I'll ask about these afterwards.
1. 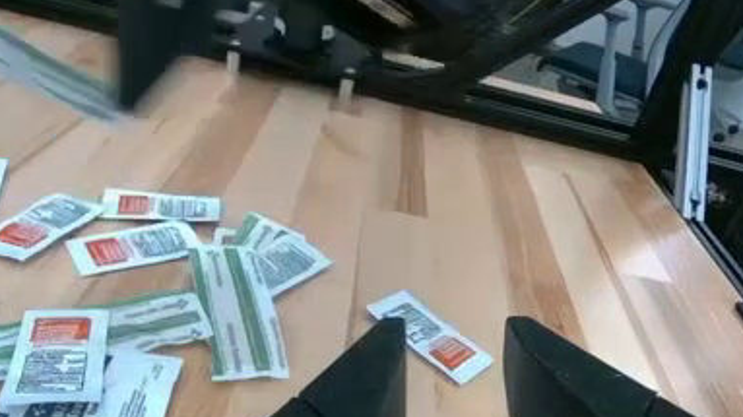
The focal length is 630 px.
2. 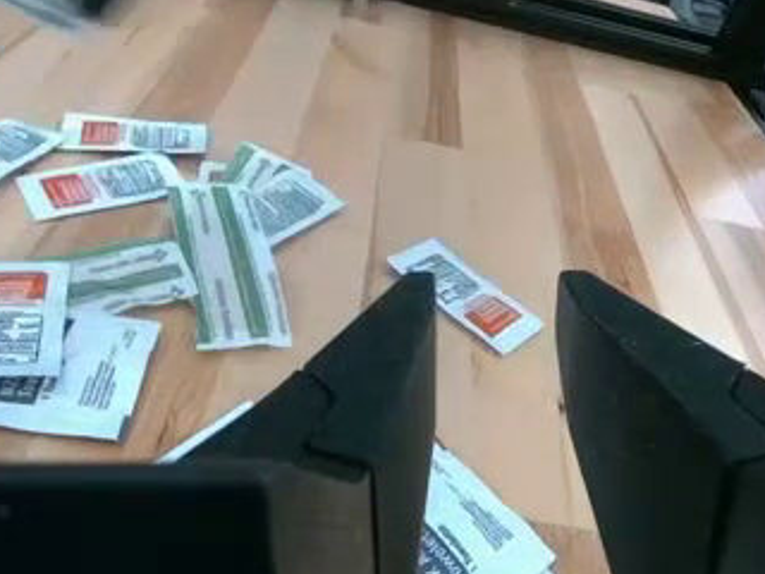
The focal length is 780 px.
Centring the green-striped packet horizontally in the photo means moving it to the right.
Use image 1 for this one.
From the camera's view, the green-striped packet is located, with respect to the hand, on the left.
